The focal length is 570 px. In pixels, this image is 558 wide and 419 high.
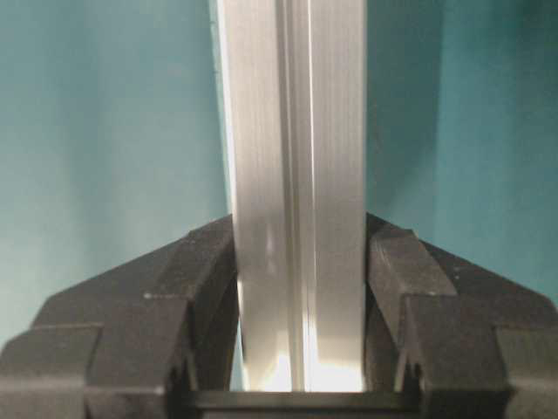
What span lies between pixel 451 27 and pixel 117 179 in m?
0.157

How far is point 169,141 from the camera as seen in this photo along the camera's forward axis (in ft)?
0.815

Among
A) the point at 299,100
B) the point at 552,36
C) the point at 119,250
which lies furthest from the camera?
the point at 119,250

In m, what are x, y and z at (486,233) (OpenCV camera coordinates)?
(0.097, 0.007, 0.261)

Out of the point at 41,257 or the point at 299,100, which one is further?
the point at 41,257

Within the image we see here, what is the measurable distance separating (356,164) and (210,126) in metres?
0.138

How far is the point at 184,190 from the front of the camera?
25.6cm

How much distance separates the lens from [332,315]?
12.7cm

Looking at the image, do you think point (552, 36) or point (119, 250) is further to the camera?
point (119, 250)

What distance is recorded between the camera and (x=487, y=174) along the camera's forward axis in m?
0.251

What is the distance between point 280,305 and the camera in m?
0.128

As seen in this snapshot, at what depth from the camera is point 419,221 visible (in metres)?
0.259

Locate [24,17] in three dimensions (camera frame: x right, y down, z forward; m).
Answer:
(-0.102, -0.082, 0.231)

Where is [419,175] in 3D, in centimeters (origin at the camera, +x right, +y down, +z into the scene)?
(6.4, -1.9, 25.1)

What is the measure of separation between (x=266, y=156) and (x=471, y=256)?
0.177 meters

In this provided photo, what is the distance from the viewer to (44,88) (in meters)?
0.242

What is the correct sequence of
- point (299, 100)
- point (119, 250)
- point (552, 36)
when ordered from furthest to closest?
point (119, 250) > point (552, 36) > point (299, 100)

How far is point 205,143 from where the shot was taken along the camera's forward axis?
9.78 inches

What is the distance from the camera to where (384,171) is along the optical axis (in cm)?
25.1

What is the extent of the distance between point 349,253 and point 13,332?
225 millimetres

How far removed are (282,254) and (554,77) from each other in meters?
0.173

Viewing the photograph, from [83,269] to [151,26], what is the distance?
0.118m
